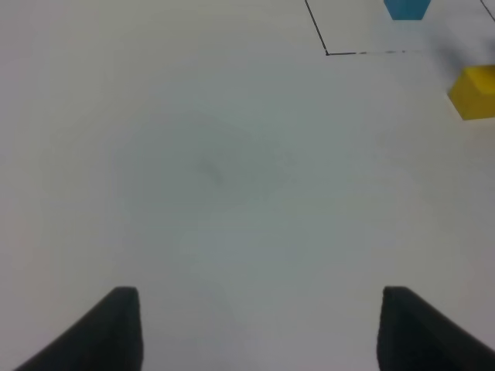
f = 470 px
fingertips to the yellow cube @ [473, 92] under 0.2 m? no
